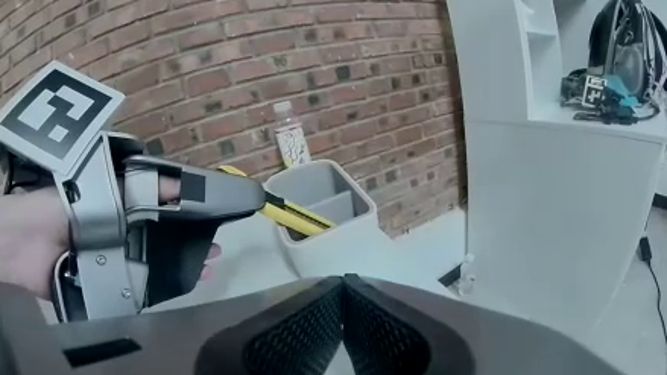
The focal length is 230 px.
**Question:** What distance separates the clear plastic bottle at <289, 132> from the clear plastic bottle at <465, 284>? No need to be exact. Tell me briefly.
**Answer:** roughly 97 cm

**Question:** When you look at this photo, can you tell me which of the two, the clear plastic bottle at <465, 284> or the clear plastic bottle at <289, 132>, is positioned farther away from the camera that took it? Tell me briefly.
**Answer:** I'd go with the clear plastic bottle at <465, 284>.

